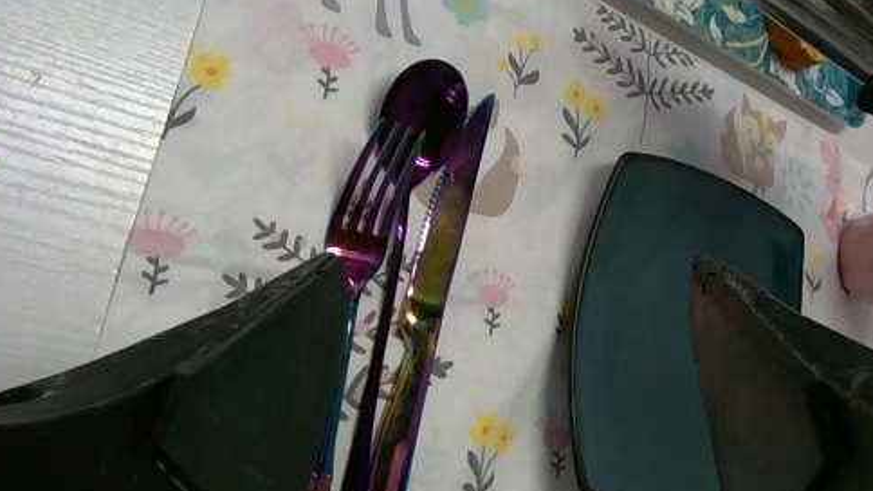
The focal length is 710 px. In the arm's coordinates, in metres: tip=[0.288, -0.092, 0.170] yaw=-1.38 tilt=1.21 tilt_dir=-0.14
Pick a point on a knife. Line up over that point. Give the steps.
Knife: pixel (430, 295)
Going straight down, the gripper lands at: (263, 298)
Gap right in the picture ≈ 0.070 m
Gap up in the picture ≈ 0.004 m
Picture right, in the arm's axes = (cos(yaw), sin(yaw)) = (cos(-1.38), sin(-1.38)) = (0.190, -0.982)
Picture up, in the arm's axes = (-sin(yaw), cos(yaw)) = (0.982, 0.190)
Move = gap right × picture right + gap up × picture up = 0.070 × (0.190, -0.982) + 0.004 × (0.982, 0.190) = (0.017, -0.068) m
Goal = tip + move = (0.288, -0.092) + (0.017, -0.068) = (0.305, -0.160) m
Distance to move = √(0.017² + (-0.068)²) = 0.070 m
Lined up before moving (within 0.02 m)? 0.070 ≥ 0.02, so no
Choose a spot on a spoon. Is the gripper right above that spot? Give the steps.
Spoon: pixel (421, 96)
Going straight down, the gripper lands at: (263, 298)
Gap right in the picture ≈ 0.048 m
Gap up in the picture ≈ 0.083 m
Picture right, in the arm's axes = (cos(yaw), sin(yaw)) = (cos(-1.38), sin(-1.38)) = (0.190, -0.982)
Picture up, in the arm's axes = (-sin(yaw), cos(yaw)) = (0.982, 0.190)
Move = gap right × picture right + gap up × picture up = 0.048 × (0.190, -0.982) + 0.083 × (0.982, 0.190) = (0.091, -0.031) m
Goal = tip + move = (0.288, -0.092) + (0.091, -0.031) = (0.379, -0.123) m
Distance to move = √(0.091² + (-0.031)²) = 0.096 m
Lined up (within 0.02 m)? 0.096 ≥ 0.02, so no
